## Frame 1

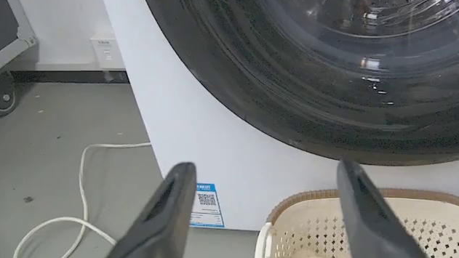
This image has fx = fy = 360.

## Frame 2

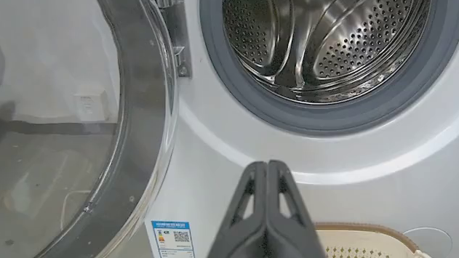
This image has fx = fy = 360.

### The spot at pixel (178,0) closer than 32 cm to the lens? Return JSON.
{"value": false}

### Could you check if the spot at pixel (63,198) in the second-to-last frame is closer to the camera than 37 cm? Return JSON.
{"value": false}

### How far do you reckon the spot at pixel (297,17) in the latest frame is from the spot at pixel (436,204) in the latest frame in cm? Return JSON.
{"value_cm": 49.8}

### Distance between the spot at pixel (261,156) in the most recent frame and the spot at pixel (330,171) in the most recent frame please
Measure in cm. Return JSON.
{"value_cm": 11.3}

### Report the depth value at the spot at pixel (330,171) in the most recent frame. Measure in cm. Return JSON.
{"value_cm": 55.0}

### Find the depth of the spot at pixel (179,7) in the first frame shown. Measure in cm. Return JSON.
{"value_cm": 35.4}

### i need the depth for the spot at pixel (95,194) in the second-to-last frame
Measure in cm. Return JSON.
{"value_cm": 77.0}

